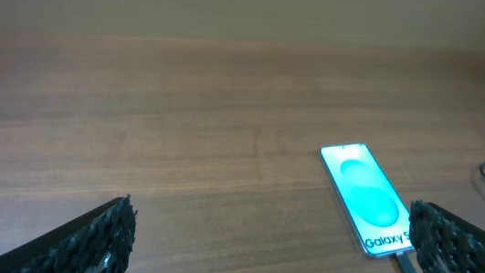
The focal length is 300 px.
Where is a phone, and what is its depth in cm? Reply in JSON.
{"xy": [378, 213], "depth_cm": 32.2}
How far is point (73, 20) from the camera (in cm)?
55.2
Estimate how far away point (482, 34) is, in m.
0.74
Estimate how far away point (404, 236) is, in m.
0.30
